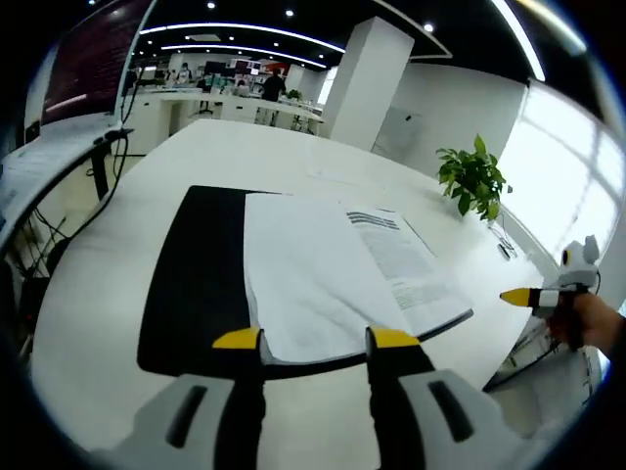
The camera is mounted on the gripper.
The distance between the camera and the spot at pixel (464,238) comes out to 0.578 m.
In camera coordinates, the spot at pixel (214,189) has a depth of 0.340 m.
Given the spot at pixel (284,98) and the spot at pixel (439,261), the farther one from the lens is the spot at pixel (284,98).
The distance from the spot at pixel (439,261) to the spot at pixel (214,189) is 0.469 m.
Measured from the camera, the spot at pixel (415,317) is 0.234 m away.
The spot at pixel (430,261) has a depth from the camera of 0.357 m.
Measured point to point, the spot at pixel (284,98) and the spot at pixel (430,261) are 5.222 m apart.
